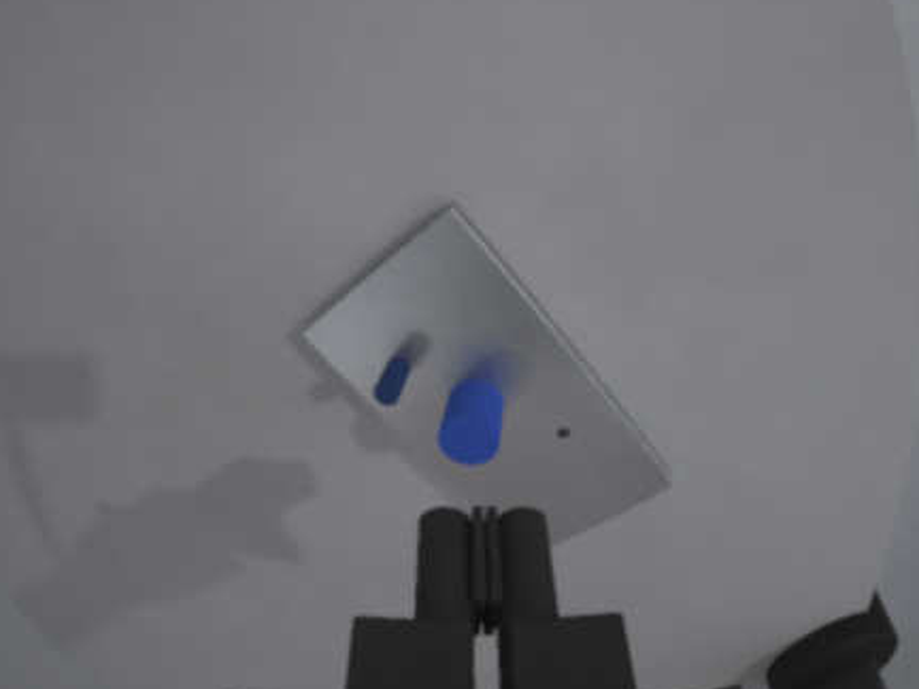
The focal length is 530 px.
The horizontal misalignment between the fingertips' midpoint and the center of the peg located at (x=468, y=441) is 0.3 inches.
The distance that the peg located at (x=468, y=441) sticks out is 0.8 inches.
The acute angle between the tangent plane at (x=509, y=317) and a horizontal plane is 0 deg.
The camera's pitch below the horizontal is 62 deg.
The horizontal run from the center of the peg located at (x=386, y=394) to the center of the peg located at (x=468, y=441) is 1.1 inches.
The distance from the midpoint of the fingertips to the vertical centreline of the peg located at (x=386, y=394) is 1.3 inches.
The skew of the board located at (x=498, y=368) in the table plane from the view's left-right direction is 50 deg.
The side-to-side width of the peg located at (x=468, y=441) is 0.7 inches.
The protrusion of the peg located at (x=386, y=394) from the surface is 0.7 inches.
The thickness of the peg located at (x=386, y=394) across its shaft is 0.3 inches.
